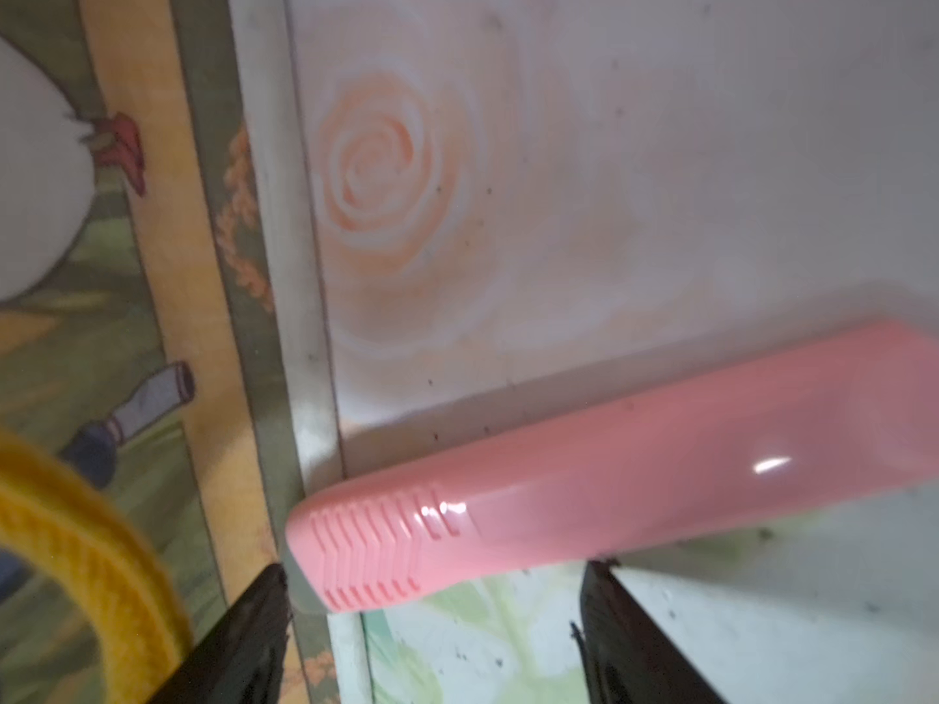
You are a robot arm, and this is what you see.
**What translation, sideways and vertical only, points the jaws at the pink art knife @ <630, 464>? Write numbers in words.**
Four centimetres to the right, three centimetres up.

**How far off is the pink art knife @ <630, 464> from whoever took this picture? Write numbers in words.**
Eight centimetres.

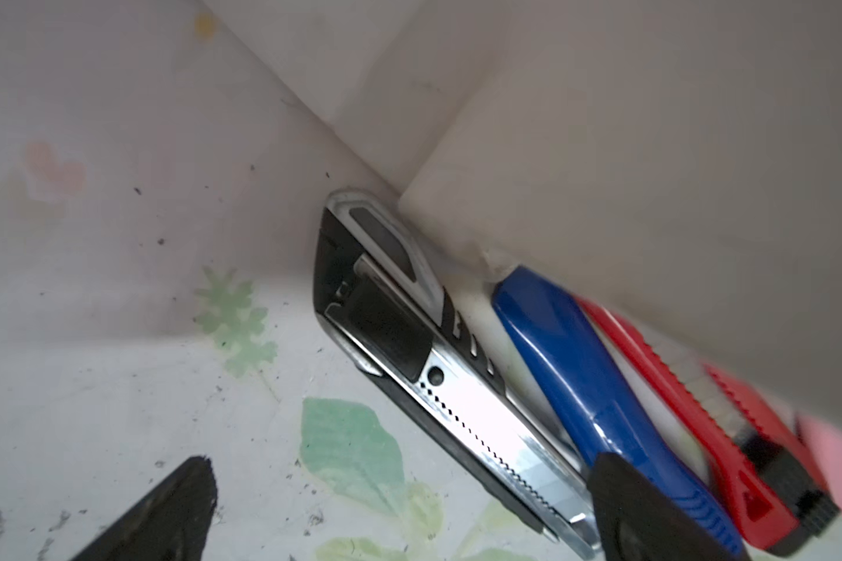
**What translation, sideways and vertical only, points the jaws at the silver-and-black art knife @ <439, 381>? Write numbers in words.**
One centimetre to the right, zero centimetres up.

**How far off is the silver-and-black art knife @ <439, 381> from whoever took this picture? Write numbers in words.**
Twelve centimetres.

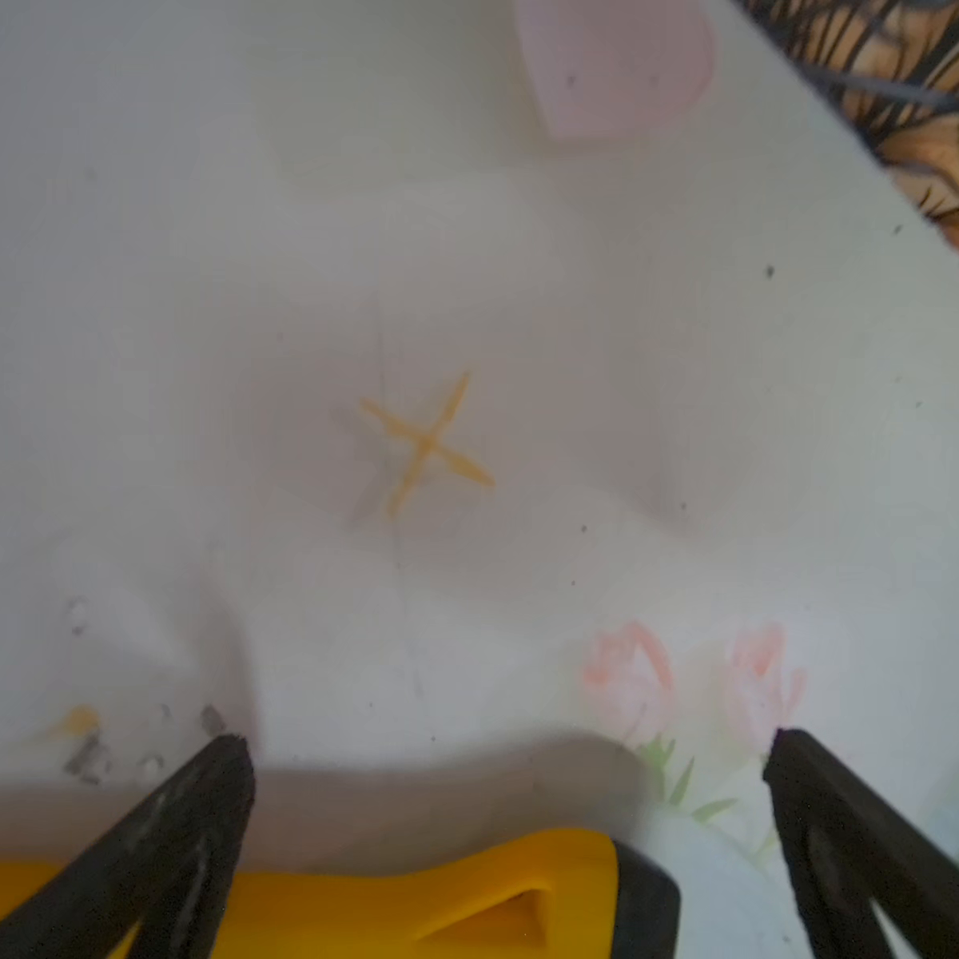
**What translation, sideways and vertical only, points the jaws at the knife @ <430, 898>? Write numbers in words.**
Two centimetres to the left, two centimetres down.

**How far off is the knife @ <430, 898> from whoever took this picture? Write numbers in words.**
Ten centimetres.

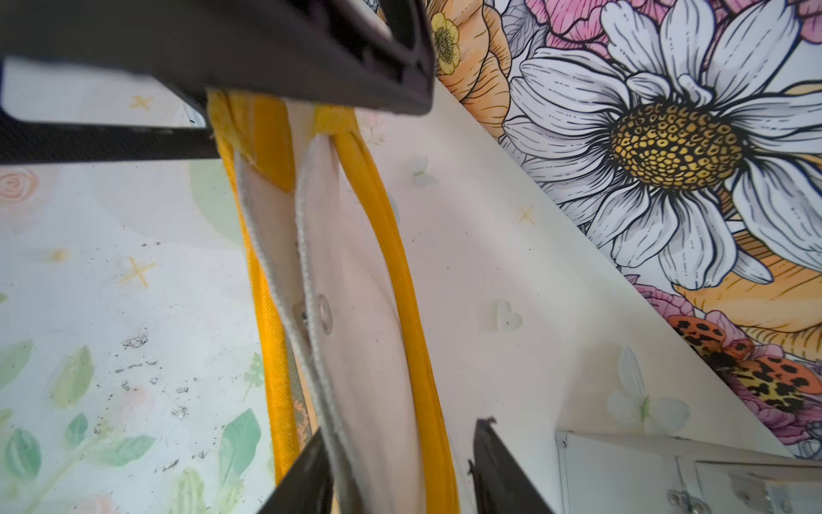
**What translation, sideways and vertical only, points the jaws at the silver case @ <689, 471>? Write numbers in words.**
Seventeen centimetres to the right, nine centimetres down.

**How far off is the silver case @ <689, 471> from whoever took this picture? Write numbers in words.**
Seventeen centimetres.

